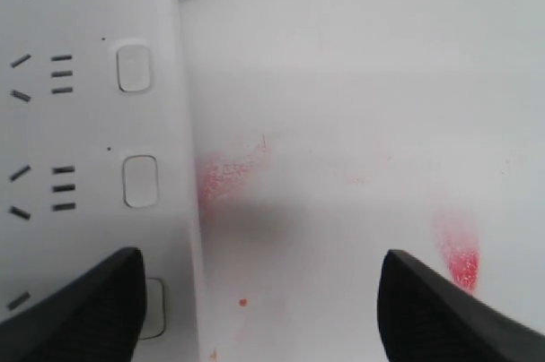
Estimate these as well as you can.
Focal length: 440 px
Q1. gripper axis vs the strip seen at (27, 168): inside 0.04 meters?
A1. Nope.

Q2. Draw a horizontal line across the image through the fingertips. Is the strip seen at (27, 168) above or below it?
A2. Above.

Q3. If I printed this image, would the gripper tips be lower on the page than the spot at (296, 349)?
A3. Nope.

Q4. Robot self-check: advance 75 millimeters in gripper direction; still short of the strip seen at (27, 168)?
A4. Nope.

